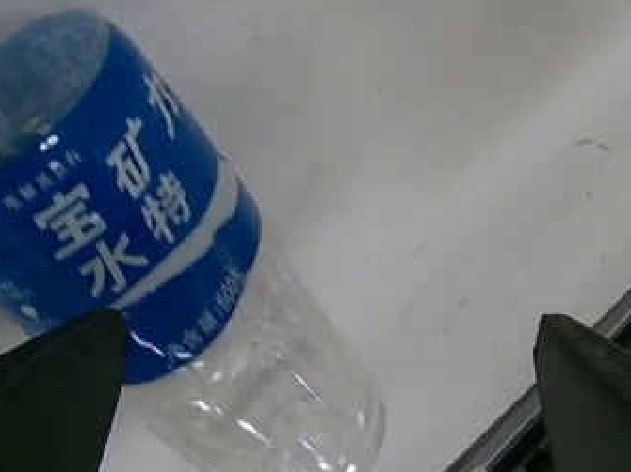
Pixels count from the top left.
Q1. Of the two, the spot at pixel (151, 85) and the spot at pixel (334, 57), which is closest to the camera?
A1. The spot at pixel (151, 85).

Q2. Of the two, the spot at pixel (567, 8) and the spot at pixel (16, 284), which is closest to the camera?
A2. The spot at pixel (16, 284).

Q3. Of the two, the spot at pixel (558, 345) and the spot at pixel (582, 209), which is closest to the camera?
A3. The spot at pixel (558, 345).

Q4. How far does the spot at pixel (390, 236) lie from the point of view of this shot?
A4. 11.9 inches.

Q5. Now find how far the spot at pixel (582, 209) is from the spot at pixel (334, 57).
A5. 8.1 inches.

